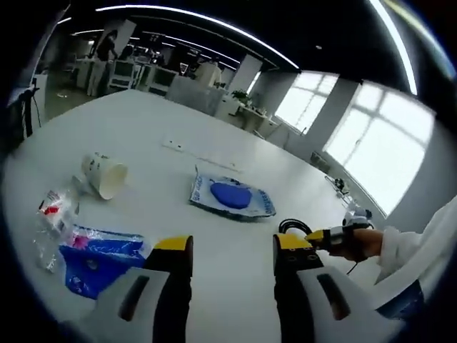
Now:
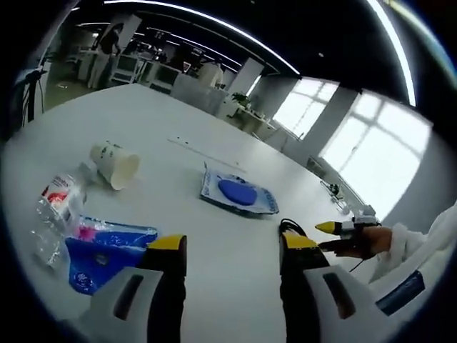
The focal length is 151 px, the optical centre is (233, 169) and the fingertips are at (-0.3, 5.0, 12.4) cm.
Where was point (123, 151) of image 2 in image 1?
[110, 161]
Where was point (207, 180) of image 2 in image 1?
[198, 184]
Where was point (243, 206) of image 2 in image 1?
[236, 209]
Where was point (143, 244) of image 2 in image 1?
[130, 251]
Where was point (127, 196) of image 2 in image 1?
[117, 204]
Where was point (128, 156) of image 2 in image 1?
[114, 167]
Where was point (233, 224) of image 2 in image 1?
[226, 228]
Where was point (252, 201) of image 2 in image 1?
[246, 204]
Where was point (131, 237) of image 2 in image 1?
[118, 245]
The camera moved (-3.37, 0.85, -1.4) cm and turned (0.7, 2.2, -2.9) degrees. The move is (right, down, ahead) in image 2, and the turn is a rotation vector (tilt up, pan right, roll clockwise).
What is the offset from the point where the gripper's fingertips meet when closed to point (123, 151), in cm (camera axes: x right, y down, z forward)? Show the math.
Same point in image 1: (110, 161)
Lens distortion: too large to triangulate
Estimated depth ≈ 18.9 cm
Right of the camera ≈ -17.3 cm
Down from the camera ≈ -2.9 cm
From the fingertips = (right, down, depth) − fingertips = (-17.3, -2.9, 18.9) − (-0.3, 5.0, 12.4) = (-17.0, -7.9, 6.5) cm
Between the fingers? no
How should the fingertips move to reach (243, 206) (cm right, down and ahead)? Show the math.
Same point in image 1: (236, 209)
Lens distortion: small
Corrected for the turn = (236, 209) rotated by (-0.7, -2.2, 2.9) degrees = (228, 211)
Parallax in x = 228 − 243 = -15 px
Pixels from centre = 228 − 233 = -5 px
Depth = (focal length × move right − pixels from centre × move ahead) ÷ parallax = (151 × (-3.37) − (-5) × (-1.4)) ÷ (-15) = (-508.87 − 7) ÷ (-15) = -515.87 ÷ (-15) = 34.4 cm
Right of the camera = (x − centre x) × depth ÷ focal length = (243 − 233) × 34.4 ÷ 151 = 2.3 cm
Down from the camera = (y − centre y) × depth ÷ focal length = (206 − 169) × 34.4 ÷ 151 = 8.4 cm
From the fingertips = (right, down, depth) − fingertips = (2.3, 8.4, 34.4) − (-0.3, 5.0, 12.4) = (2.6, 3.4, 22.0) cm
Between the fingers? no
